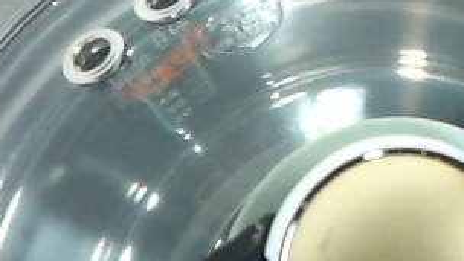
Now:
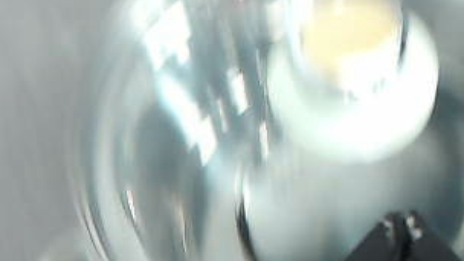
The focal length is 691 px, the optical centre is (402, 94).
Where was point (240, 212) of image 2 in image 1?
out of view
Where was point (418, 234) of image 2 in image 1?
on the gripper
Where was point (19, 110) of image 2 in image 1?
out of view
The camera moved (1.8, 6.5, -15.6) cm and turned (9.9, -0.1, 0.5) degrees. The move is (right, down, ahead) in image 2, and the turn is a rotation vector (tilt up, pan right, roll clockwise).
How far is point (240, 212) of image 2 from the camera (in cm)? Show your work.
In image 1: out of view, so can't triangulate
Depth ≈ 39.4 cm
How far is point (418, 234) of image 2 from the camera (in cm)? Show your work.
In image 1: it moves with the camera, so can't triangulate
Depth ≈ 11.8 cm
